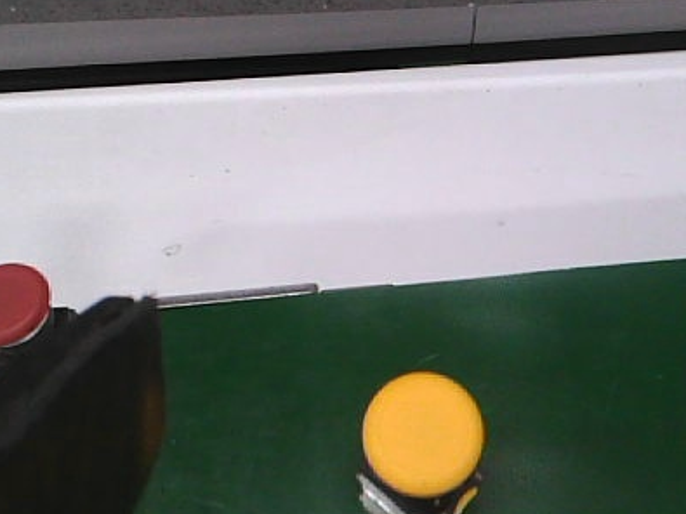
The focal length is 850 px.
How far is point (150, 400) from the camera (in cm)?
9.9
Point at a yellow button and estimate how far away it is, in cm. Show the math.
Position in the image: (422, 422)
Edge pixels: (379, 391), (467, 478)
Size in pixels = sqrt((467 - 379)**2 + (478 - 391)**2) = 124 px
True size ~ 3.9 cm
Depth = focal length * true size / size in pixels = 850 * 3.9 / 124 = 26.7 cm
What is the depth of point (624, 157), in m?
0.50
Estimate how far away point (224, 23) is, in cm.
49.9
